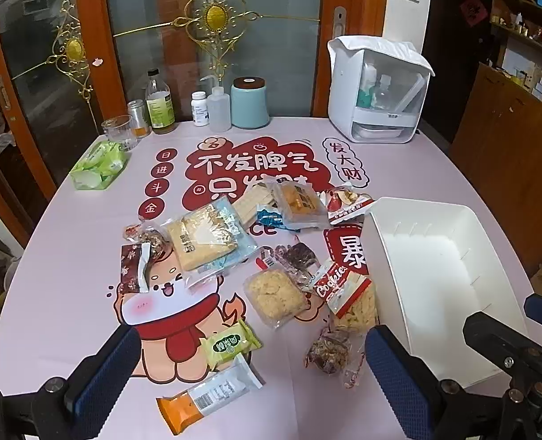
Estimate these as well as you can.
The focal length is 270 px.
Range to the spot at pixel (327, 294) in cm?

36.8cm

Camera-wise, the spot at pixel (455, 110) or the spot at pixel (322, 322), which is closer?

the spot at pixel (322, 322)

Tell me the distance between the camera and the spot at pixel (151, 287). Use cm.

39.7cm

How far off is the spot at pixel (226, 29) from the spot at pixel (322, 322) in cm?

78.5cm

The spot at pixel (237, 244) and the spot at pixel (226, 29): which is further from the camera?

the spot at pixel (226, 29)

Estimate the camera's range to the spot at pixel (156, 431). Use cm.

24.5cm

